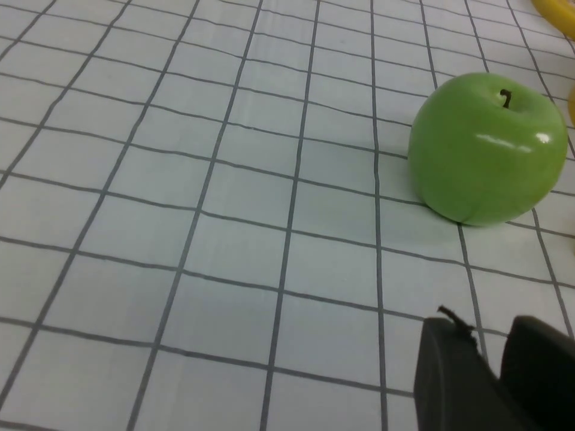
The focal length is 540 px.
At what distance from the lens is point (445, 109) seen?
0.27 meters

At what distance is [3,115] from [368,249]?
0.21 meters

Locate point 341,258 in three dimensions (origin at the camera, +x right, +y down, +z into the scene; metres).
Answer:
(0.027, 0.022, 0.270)

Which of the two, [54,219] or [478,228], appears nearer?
[54,219]

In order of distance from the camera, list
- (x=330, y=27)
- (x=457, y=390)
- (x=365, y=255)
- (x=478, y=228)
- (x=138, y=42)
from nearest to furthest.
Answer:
1. (x=457, y=390)
2. (x=365, y=255)
3. (x=478, y=228)
4. (x=138, y=42)
5. (x=330, y=27)

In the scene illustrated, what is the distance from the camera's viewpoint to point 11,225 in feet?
0.80

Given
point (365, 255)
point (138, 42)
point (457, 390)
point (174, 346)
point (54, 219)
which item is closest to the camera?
point (457, 390)

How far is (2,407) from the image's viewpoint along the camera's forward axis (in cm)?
18.9

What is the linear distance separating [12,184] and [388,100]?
0.803 ft

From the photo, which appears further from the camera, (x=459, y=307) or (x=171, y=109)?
(x=171, y=109)

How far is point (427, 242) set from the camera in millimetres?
290

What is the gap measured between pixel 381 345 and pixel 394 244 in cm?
6.3

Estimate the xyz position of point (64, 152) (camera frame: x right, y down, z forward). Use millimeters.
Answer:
(-116, -33, 281)

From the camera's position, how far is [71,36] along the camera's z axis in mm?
356

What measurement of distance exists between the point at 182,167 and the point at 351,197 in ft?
0.31

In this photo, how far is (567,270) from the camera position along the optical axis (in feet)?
0.97

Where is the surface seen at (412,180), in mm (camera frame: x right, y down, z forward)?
(69, -19, 301)

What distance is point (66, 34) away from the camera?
35.8cm

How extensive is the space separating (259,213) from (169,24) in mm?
190

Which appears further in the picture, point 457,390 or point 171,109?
point 171,109

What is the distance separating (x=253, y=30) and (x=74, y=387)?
0.30m

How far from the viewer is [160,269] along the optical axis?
24.3 centimetres

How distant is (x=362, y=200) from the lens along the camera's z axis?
30.2 cm
